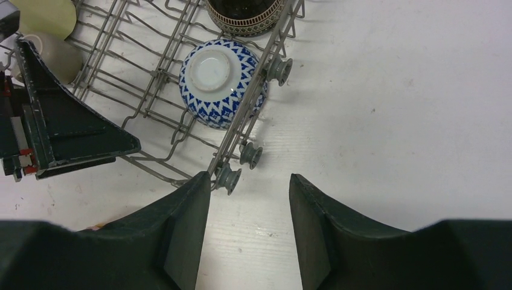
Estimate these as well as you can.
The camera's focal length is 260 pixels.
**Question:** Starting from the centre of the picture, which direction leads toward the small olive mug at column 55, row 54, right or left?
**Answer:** left

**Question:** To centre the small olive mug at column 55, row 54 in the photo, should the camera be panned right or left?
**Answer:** left

